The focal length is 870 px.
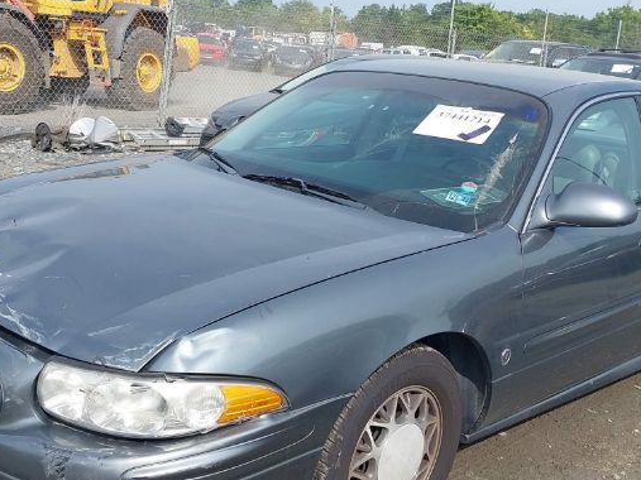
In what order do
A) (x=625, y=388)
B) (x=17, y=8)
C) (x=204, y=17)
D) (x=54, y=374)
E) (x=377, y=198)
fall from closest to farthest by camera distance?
(x=54, y=374), (x=377, y=198), (x=625, y=388), (x=17, y=8), (x=204, y=17)

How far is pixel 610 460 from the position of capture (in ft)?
12.4

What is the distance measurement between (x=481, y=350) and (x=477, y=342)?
0.05m

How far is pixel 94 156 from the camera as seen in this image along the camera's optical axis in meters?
10.1

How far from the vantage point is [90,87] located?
15.2 meters

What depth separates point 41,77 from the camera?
44.0ft

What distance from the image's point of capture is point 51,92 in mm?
14685

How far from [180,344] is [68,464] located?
42 centimetres

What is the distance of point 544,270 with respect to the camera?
10.6 ft

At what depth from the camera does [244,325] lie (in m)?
2.38

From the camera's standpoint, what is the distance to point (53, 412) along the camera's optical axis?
7.44ft

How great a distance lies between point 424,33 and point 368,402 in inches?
629

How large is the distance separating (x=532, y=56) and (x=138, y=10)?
7239 millimetres

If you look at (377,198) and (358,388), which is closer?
(358,388)

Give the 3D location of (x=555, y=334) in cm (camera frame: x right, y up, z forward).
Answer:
(90, -36, 335)

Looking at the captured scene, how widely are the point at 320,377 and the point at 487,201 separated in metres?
1.13

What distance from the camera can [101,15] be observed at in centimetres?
1451

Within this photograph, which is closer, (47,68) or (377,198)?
(377,198)

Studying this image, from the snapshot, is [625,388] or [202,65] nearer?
[625,388]

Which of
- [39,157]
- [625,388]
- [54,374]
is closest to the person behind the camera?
[54,374]

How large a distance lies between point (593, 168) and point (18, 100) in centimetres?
1120

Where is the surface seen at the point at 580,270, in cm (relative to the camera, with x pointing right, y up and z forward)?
(101, -12, 339)

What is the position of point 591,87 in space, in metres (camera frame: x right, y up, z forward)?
(1.17, 0.66, 3.82)
